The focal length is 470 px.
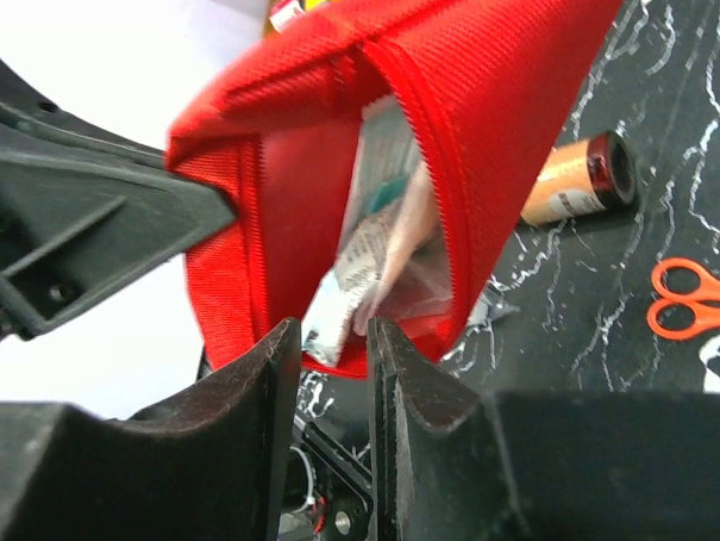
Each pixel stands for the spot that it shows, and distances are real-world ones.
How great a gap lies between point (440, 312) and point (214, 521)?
114mm

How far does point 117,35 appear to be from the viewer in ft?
1.80

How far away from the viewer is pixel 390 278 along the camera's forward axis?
157 millimetres

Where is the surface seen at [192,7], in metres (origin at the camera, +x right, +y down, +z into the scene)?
(-0.214, -0.334, 0.592)

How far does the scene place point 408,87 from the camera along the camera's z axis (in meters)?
0.10

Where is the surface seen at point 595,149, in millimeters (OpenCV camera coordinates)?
(134, -69, 265)

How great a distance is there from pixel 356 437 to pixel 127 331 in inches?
14.61

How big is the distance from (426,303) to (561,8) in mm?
94

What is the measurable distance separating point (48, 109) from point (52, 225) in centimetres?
4.6

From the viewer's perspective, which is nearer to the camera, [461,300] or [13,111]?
[461,300]

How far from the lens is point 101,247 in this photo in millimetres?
159

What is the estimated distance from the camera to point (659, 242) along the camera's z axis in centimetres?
27.3

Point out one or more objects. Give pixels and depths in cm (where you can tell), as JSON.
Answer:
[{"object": "brown bottle", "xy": [573, 179], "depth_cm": 27.3}, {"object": "clear packet", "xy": [364, 256]}]

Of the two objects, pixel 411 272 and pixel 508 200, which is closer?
pixel 508 200

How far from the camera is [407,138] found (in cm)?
15.1

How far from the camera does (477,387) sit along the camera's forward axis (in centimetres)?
35.6

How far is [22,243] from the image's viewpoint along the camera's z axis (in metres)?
0.16

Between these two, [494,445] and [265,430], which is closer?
[494,445]
